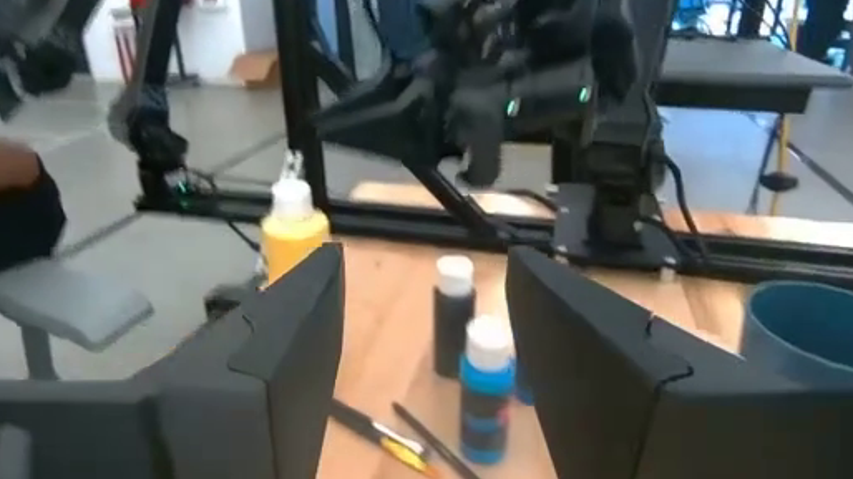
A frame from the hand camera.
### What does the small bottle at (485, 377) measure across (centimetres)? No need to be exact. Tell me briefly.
roughly 3 centimetres

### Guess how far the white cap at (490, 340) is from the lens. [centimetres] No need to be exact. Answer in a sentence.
The camera is 33 centimetres from the white cap at (490, 340).

